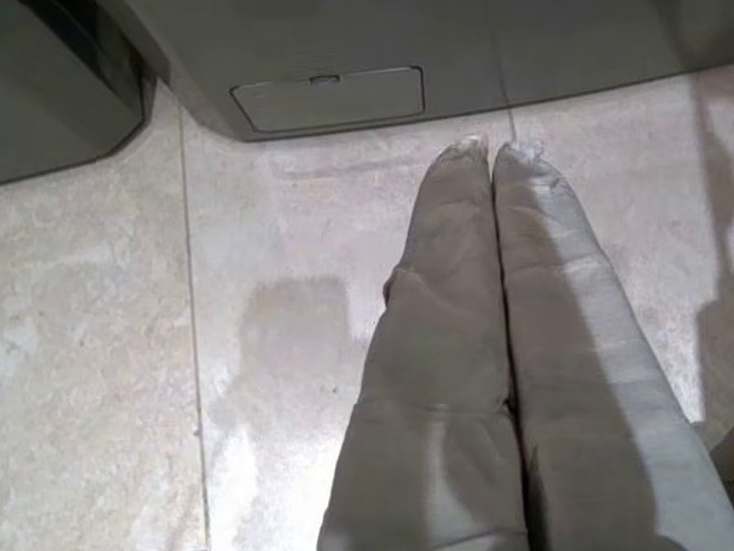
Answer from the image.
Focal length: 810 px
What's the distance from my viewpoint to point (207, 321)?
80.6 cm
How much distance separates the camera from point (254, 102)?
71.8 cm
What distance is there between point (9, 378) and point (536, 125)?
57.2 cm
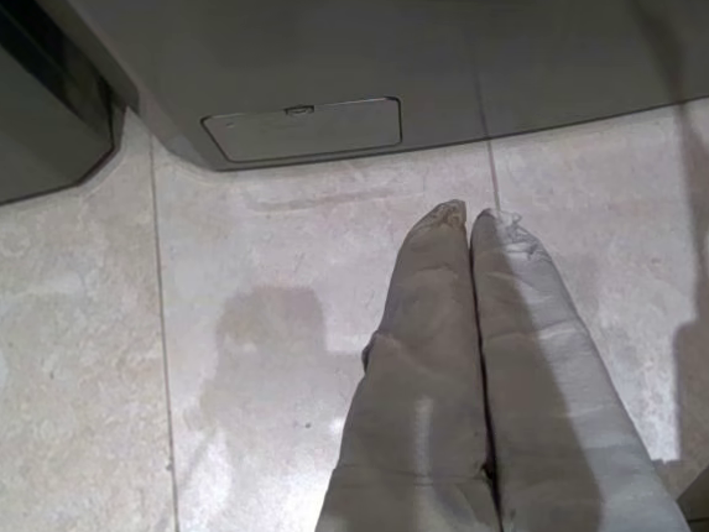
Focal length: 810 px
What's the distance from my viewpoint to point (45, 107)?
68.1 cm
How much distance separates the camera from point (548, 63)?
64.1 cm
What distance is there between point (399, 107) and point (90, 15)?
26.1 cm
